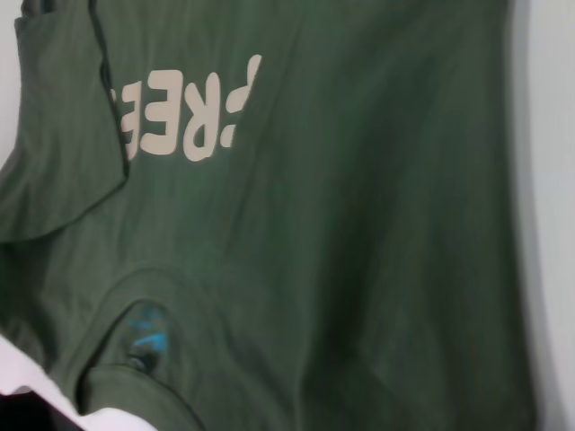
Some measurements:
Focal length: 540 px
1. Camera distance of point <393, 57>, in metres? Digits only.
0.22
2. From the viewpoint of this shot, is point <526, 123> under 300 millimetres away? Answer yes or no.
yes
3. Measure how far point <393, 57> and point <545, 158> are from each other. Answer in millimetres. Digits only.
74
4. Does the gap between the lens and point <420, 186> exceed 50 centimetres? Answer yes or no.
no
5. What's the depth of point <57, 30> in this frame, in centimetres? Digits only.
46
